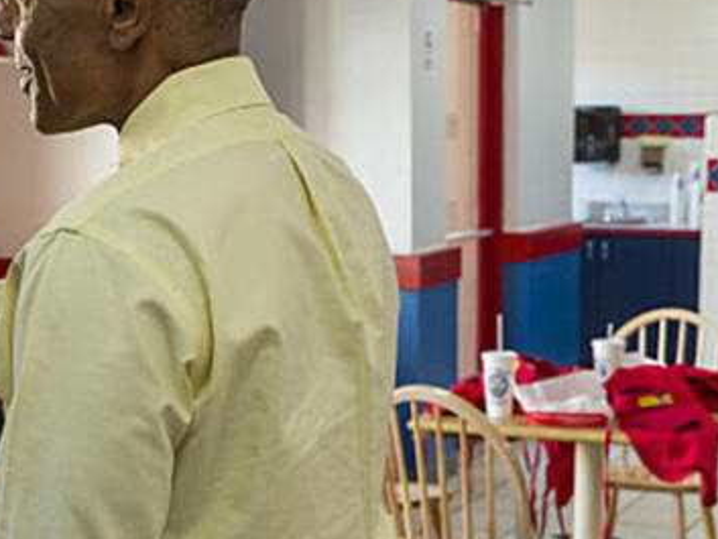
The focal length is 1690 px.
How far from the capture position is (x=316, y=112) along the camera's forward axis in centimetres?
698

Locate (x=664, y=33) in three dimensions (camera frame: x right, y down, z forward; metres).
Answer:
(1.88, -1.45, 10.59)

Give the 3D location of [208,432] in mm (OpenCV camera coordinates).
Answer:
(-115, 125, 1290)

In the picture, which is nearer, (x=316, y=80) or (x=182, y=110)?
(x=182, y=110)

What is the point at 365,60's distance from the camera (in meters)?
6.81

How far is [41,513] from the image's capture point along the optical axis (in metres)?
1.24

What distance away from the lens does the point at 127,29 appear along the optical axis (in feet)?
4.48

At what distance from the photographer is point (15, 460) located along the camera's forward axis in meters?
1.25

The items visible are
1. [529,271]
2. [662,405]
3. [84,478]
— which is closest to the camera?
[84,478]

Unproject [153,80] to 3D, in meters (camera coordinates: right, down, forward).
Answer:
(-0.17, -0.15, 1.39)

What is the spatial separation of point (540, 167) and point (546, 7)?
77 cm

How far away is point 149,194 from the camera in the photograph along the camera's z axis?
1.29m

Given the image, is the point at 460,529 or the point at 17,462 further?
the point at 460,529

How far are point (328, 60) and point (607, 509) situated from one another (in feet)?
8.73

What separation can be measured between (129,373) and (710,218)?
6613 millimetres

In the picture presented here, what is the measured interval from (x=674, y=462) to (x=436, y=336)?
298cm

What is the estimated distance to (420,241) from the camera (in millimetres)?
6954

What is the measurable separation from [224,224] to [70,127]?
7.5 inches

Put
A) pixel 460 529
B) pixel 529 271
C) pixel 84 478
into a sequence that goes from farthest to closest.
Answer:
pixel 529 271 → pixel 460 529 → pixel 84 478

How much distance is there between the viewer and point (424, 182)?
6954mm

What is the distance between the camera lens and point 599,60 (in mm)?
10781

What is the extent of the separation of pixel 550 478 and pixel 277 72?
296 cm

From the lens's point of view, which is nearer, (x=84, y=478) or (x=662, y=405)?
(x=84, y=478)
